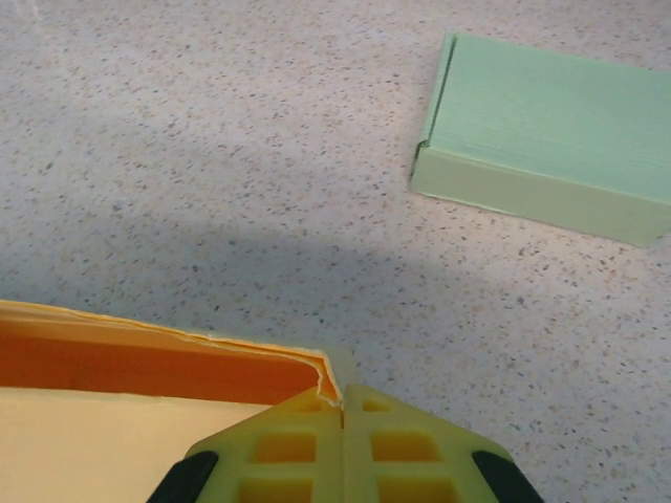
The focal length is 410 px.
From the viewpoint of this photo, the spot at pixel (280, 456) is 73 millimetres away.
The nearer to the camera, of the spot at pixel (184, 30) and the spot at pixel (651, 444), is the spot at pixel (651, 444).
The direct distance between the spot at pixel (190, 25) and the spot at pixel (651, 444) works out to 424 millimetres.
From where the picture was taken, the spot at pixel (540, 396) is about 210 millimetres away.
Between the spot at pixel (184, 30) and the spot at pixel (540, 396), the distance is 372 millimetres.
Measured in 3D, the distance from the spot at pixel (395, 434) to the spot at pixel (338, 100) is 274 millimetres.
